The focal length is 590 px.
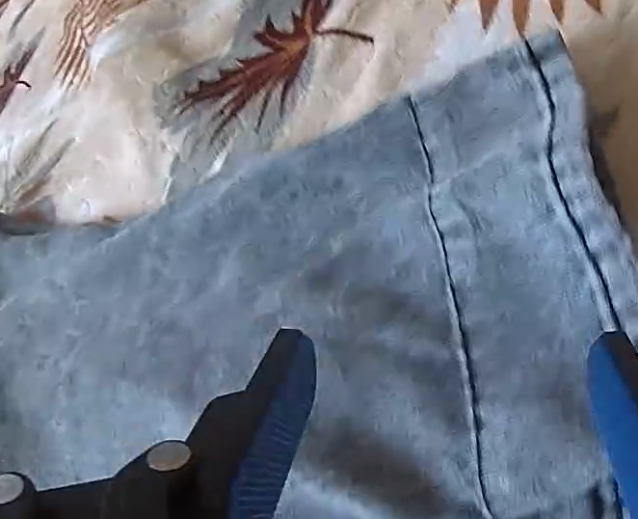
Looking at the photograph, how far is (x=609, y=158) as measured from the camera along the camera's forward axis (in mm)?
193

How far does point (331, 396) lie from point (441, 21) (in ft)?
0.588

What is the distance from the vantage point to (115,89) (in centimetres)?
37.3

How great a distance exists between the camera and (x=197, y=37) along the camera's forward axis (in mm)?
362

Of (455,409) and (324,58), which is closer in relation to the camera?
(455,409)

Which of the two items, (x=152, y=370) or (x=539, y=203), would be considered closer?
(x=539, y=203)

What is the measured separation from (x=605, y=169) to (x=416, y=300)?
0.272 ft

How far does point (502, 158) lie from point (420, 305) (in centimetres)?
5.9

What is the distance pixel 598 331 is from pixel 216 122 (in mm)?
233

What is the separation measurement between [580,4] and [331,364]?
18.5cm

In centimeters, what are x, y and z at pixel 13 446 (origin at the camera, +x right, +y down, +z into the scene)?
(-19.3, 11.8, 32.0)

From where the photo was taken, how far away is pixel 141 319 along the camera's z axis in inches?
11.03

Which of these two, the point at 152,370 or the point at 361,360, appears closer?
the point at 361,360

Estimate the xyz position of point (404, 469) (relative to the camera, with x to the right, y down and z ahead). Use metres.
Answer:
(0.026, 0.070, 0.187)

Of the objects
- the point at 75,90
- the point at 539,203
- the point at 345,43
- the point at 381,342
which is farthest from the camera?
the point at 75,90

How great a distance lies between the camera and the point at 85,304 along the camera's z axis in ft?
1.002

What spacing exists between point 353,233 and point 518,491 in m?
0.114

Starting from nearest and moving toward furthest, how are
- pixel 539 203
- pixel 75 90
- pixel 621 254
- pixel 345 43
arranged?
pixel 621 254, pixel 539 203, pixel 345 43, pixel 75 90

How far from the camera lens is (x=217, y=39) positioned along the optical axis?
352 mm

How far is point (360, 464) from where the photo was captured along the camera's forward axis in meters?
0.195

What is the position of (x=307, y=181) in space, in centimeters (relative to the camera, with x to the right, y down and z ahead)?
(-0.5, -3.2, 24.7)

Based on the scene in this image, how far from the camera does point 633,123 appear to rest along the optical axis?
0.192 meters

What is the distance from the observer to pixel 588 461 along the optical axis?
0.509 ft
